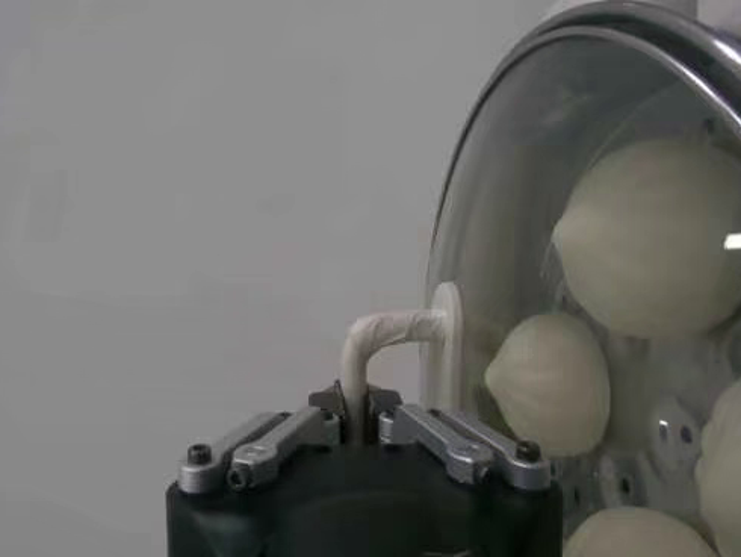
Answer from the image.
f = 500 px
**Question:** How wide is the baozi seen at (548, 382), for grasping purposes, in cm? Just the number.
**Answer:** 5.7

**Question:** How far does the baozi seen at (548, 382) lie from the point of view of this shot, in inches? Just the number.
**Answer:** 9.4

